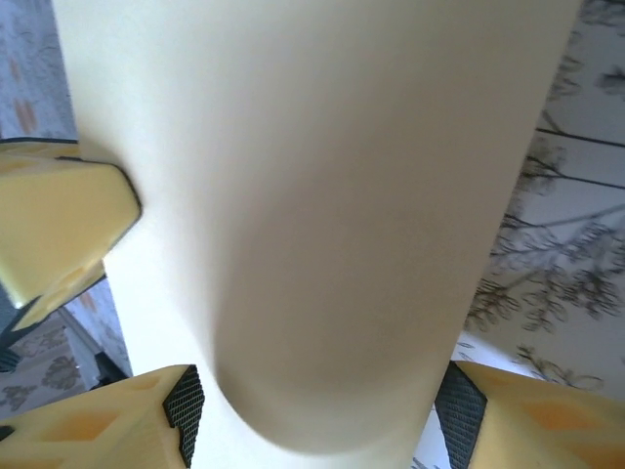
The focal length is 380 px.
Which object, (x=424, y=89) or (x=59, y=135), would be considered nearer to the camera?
(x=424, y=89)

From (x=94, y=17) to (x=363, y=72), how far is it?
6.9 centimetres

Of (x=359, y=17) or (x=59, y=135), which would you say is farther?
(x=59, y=135)

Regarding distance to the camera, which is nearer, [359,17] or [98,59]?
[359,17]

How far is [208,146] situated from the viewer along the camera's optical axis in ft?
0.28

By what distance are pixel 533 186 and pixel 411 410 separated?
59 mm

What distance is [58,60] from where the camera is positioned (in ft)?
0.84

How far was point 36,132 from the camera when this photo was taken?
35.7cm

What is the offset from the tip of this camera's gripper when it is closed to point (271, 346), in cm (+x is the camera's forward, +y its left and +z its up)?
(0.3, 1.2, 0.7)

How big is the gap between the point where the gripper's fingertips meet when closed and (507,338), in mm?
49

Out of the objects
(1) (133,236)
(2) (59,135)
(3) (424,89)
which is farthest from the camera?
(2) (59,135)

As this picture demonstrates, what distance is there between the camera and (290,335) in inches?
3.66

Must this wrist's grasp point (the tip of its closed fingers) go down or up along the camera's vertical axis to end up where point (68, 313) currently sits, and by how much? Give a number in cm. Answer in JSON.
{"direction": "down", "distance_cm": 8.3}

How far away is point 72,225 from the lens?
0.309 feet

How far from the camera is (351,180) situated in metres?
0.07

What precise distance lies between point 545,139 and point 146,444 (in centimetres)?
9.5

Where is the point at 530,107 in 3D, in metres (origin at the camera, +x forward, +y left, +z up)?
(0.060, -0.034, 0.020)

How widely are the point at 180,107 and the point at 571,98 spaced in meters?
0.08

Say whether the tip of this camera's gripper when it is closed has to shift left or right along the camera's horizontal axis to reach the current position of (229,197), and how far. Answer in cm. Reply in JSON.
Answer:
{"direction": "left", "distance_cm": 2.1}

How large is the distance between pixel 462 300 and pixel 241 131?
58mm

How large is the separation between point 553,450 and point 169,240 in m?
0.09

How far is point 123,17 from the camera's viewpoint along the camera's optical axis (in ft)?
0.28

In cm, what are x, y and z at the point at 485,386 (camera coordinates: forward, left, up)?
(7.4, -3.3, -3.0)

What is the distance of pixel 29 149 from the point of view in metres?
0.12

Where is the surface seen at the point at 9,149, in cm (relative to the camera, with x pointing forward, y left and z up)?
(12.0, 9.8, 2.7)

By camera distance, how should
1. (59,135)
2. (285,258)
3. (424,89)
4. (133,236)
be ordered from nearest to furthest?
(424,89) → (285,258) → (133,236) → (59,135)

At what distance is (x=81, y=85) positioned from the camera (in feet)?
0.33
